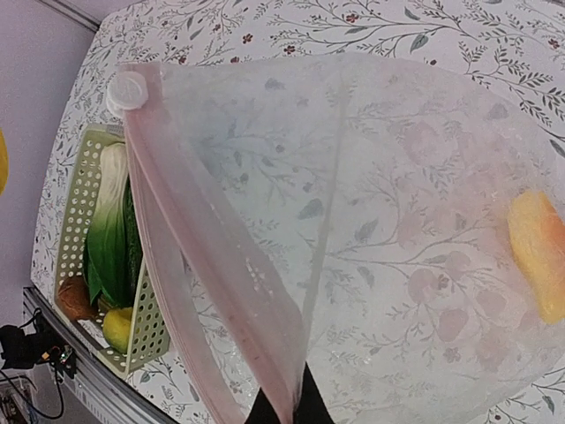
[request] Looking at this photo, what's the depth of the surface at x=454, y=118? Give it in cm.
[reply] It's roughly 26.4 centimeters from the lens.
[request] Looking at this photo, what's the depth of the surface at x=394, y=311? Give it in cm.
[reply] It's roughly 26.9 centimeters from the lens.
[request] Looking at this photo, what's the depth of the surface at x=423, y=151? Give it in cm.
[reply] It's roughly 27.4 centimeters from the lens.
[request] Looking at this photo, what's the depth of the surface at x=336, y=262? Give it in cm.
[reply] It's roughly 29.6 centimeters from the lens.
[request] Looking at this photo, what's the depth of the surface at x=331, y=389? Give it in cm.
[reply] It's roughly 28.2 centimeters from the lens.
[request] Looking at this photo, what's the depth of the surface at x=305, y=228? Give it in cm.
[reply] It's roughly 30.9 centimeters from the lens.
